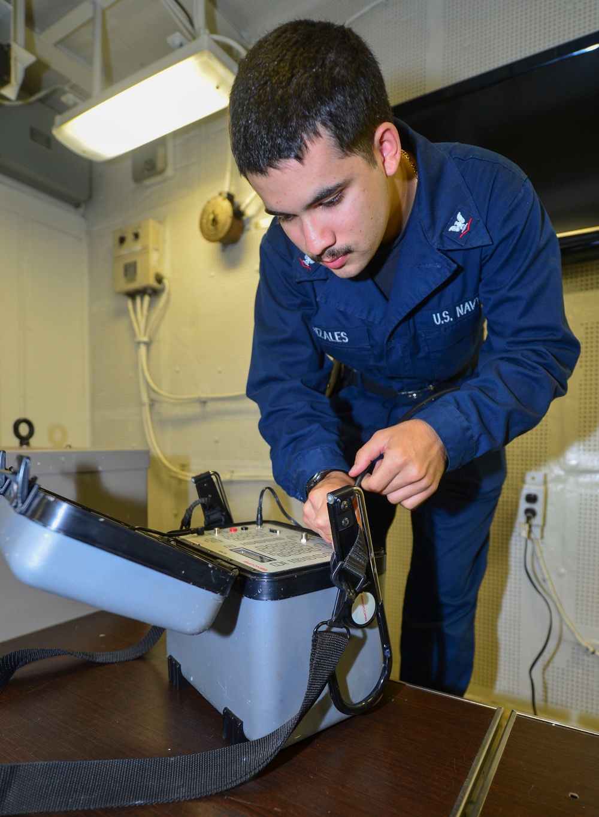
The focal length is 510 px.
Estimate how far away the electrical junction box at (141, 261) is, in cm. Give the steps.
Opposite edges: (138, 222), (138, 293)
Real size ≈ 30.2 cm
Apparent size = 293 - 222 = 71 px
Distance from the camera = focal length · real size / apparent size = 510 · 30.2 / 71 = 216.9 cm
